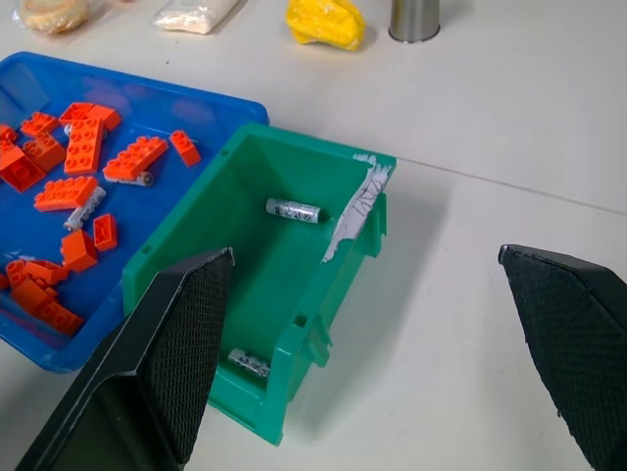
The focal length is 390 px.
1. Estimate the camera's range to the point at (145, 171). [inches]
Maybe 14.4 in.
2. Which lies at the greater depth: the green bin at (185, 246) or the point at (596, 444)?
The green bin at (185, 246), I'd say.
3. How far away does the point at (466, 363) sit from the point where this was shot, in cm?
That's 24.1 cm.
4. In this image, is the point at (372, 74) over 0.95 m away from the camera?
Nope
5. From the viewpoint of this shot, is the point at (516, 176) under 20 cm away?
Nope
